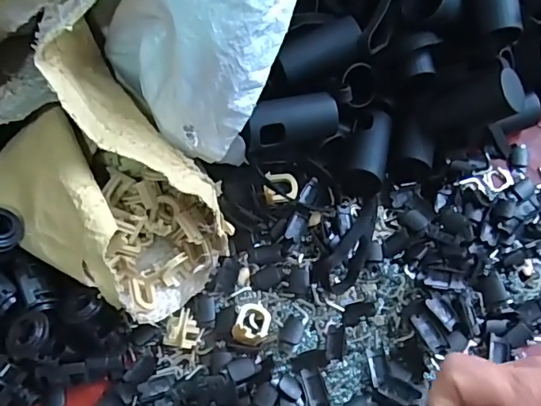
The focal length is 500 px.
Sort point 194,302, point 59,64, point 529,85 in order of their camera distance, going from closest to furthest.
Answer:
point 59,64
point 194,302
point 529,85

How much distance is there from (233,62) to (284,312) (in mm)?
164

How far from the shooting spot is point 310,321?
33.2cm

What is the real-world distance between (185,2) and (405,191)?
0.666 ft

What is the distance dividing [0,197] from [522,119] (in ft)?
1.231

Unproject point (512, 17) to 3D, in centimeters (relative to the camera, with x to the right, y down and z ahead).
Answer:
(15.9, -12.3, 33.2)

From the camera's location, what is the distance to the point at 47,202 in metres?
0.308

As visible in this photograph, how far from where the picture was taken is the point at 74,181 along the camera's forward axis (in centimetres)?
29.8

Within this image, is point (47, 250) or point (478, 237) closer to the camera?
point (47, 250)

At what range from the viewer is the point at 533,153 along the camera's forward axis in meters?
0.392

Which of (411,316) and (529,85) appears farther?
(529,85)

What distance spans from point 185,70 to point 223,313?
0.527 ft

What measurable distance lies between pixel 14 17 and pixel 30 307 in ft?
0.540

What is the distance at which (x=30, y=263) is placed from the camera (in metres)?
0.329

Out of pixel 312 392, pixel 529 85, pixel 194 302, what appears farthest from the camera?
pixel 529 85

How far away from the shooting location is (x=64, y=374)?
0.310 m

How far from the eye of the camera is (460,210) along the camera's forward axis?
0.357 meters

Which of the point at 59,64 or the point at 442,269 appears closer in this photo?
the point at 59,64

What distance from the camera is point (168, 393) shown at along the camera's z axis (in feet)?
1.023

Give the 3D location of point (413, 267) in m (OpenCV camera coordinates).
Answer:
(0.098, 0.044, 0.339)

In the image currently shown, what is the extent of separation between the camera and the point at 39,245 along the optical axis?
316 mm

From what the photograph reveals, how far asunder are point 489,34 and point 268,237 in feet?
0.672

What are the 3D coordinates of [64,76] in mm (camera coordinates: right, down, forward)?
(-112, -69, 279)
